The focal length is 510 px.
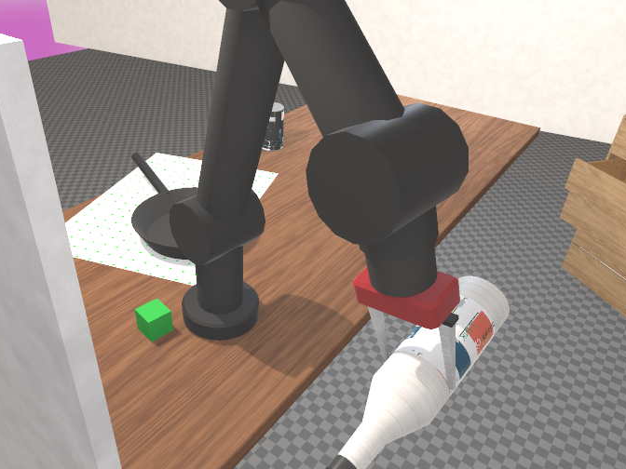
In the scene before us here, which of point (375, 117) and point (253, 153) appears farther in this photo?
point (253, 153)

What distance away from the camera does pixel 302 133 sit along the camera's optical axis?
156.1 centimetres

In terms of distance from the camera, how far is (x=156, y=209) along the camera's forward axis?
1.094 meters

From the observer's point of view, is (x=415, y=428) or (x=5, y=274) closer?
(x=5, y=274)

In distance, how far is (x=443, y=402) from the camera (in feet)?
1.869

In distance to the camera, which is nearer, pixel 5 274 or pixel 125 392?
pixel 5 274

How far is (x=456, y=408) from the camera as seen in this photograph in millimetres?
1820

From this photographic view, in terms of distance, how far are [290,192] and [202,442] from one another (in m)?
0.700

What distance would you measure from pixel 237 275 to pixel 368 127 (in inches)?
17.15

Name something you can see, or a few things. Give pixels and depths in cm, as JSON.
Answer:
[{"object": "bottle", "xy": [423, 374], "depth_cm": 55.8}, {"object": "block", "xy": [154, 319], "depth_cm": 78.0}, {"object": "can", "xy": [275, 129], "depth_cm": 139.9}]

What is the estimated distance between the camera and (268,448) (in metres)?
1.622

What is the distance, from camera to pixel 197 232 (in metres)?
0.705

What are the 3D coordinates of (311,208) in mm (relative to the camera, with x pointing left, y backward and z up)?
(4, -1181, 59)

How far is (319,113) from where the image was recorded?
1.487 ft

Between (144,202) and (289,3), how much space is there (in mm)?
714

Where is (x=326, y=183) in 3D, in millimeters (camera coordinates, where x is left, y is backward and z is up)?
(-11, -438, 43)

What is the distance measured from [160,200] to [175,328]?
37.7cm

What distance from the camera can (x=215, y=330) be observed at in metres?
0.794
